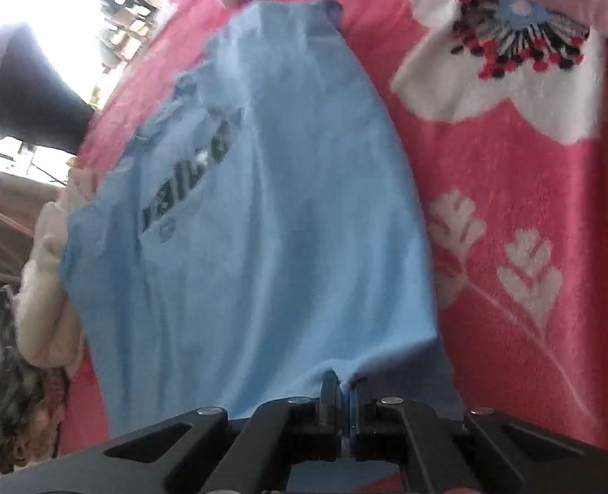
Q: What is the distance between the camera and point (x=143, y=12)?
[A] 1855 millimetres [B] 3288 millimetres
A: [A] 1855 millimetres
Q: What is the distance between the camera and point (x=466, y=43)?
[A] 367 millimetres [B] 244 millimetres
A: [B] 244 millimetres
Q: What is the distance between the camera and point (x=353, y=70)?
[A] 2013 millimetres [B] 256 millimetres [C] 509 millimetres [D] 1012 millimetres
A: [B] 256 millimetres
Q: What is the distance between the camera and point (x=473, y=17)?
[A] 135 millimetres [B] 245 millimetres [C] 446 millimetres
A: [B] 245 millimetres
